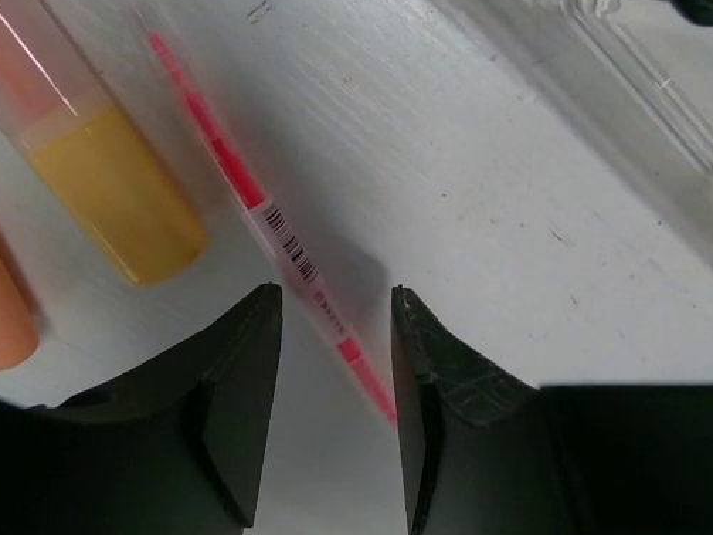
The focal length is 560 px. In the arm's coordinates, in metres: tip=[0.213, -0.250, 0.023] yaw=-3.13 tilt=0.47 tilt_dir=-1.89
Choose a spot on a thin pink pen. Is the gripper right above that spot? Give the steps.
Thin pink pen: pixel (261, 214)
Where the gripper would land: (328, 276)
Error right in the picture ≈ -0.018 m
Error up in the picture ≈ 0.020 m
Picture right, in the arm's axes = (cos(yaw), sin(yaw)) = (cos(-3.13), sin(-3.13)) = (-1.000, -0.012)
Picture up, in the arm's axes = (-sin(yaw), cos(yaw)) = (0.012, -1.000)
Move = error right · picture right + error up · picture up = -0.018 · (-1.000, -0.012) + 0.020 · (0.012, -1.000) = (0.018, -0.020) m
Target = tip + move = (0.213, -0.250) + (0.018, -0.020) = (0.231, -0.270) m
Length of the move = √(0.018² + (-0.020)²) = 0.027 m
Lined up (within 0.02 m)? 0.027 ≥ 0.02, so no
